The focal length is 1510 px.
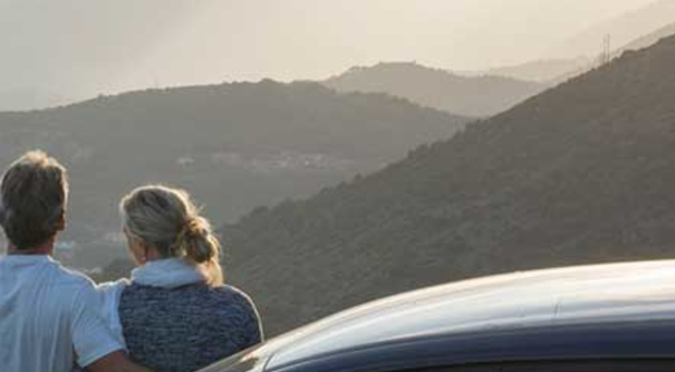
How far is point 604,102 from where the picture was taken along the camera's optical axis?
46.9m

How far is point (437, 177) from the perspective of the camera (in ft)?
150

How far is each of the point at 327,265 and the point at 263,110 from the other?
4093 cm

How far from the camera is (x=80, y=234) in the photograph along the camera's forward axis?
6339 cm

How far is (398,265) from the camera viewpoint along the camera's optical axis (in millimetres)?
37455

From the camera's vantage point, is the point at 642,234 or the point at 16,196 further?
the point at 642,234

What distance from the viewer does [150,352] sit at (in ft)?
14.4

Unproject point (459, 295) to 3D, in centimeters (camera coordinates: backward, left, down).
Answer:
(-330, -27, 24)

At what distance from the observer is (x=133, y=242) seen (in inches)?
177

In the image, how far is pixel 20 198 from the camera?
4375 millimetres

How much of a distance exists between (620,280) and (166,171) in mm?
67112

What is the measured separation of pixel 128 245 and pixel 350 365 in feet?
6.34

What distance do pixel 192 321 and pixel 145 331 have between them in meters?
0.14

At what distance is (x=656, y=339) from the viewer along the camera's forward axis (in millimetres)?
2595

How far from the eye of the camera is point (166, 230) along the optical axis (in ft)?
14.5

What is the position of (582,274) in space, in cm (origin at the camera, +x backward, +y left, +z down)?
(-335, -55, 20)

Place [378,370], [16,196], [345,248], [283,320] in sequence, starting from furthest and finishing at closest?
[345,248], [283,320], [16,196], [378,370]

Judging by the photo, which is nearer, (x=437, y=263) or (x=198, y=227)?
(x=198, y=227)

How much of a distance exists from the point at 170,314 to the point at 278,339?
105 cm

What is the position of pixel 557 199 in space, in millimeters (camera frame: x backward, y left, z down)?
(-39419, -5750, 348)

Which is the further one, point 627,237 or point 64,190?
point 627,237

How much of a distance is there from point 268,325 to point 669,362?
3132 cm

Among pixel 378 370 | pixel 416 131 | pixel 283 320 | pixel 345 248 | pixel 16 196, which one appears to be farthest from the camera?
pixel 416 131
